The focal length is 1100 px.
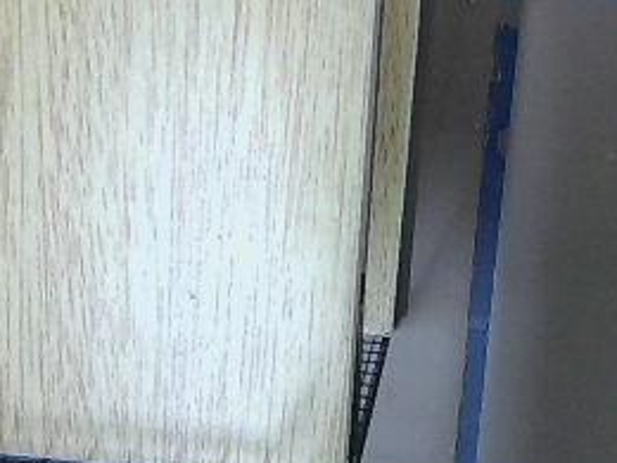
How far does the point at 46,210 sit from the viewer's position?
0.34 meters

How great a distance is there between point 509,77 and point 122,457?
221mm

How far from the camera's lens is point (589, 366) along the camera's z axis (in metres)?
0.49

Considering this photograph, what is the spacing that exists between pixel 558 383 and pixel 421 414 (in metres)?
0.07

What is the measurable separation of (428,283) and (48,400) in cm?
18.6

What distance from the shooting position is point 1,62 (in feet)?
1.09

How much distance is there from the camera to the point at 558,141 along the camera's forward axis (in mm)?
465

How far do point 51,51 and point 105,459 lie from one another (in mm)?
135

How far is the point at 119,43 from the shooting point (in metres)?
0.32

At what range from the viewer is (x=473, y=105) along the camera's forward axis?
467 mm

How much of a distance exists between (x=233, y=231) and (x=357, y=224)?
0.04 m

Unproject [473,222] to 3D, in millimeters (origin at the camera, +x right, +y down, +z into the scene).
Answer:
(72, -4, 479)

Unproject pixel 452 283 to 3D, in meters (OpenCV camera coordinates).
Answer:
(0.064, 0.023, 0.487)

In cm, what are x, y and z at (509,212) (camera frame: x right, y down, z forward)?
(8.8, -0.8, 47.6)

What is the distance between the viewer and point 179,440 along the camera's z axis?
374 millimetres

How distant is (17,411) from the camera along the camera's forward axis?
371 mm

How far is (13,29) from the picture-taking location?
32.7 cm
